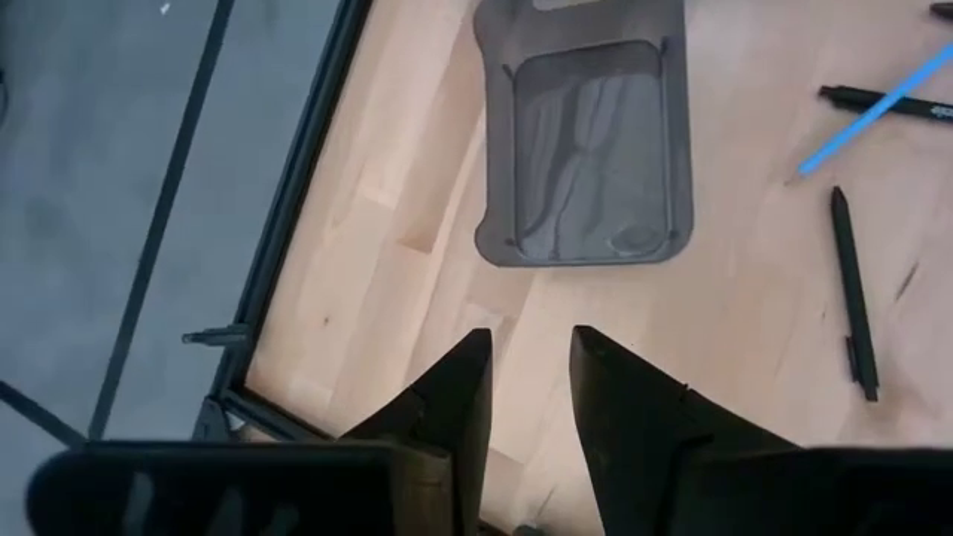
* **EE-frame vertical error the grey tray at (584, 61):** Up by 8 centimeters.
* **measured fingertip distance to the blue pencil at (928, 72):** 39 centimeters.
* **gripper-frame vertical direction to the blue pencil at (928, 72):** Up.
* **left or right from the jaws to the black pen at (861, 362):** Right.
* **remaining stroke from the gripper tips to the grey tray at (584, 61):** 34 centimeters.
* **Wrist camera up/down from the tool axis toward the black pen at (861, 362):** Down.
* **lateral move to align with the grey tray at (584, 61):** Right by 7 centimeters.
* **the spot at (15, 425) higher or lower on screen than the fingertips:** Lower.
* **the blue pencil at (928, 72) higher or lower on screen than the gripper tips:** Higher.
